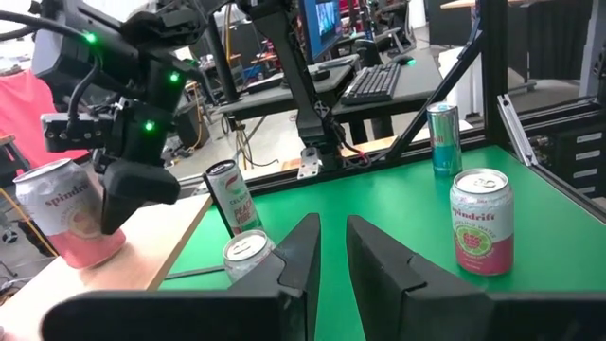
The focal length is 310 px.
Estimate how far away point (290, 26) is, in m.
0.558
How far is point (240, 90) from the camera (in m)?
1.254
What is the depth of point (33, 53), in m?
0.262
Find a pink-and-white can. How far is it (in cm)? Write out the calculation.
Pixel: (66, 213)
Edges: (41, 166), (99, 265)
Size in pixels = √((99 − 41)² + (265 − 166)²) = 115 px
Actual size ≈ 12.9 cm
Distance = focal length × actual size ÷ size in pixels = 310 × 12.9 ÷ 115 = 34.8 cm
